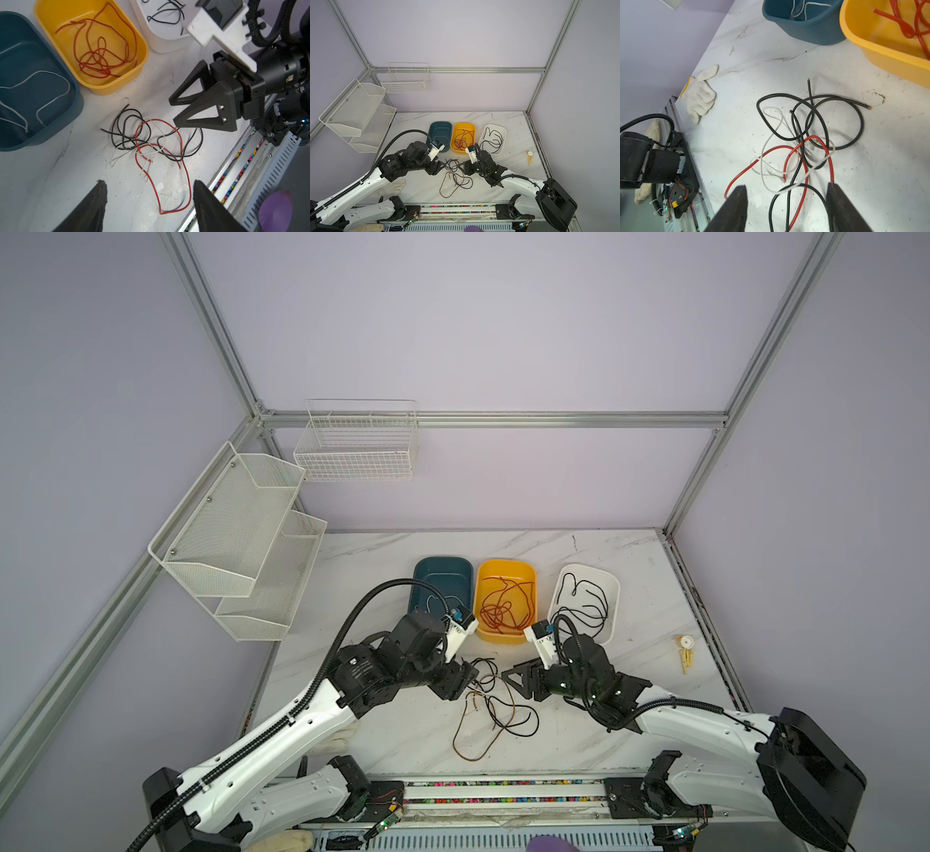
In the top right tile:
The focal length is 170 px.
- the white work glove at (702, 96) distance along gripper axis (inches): 12.7
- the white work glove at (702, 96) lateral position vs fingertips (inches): left: 8.1
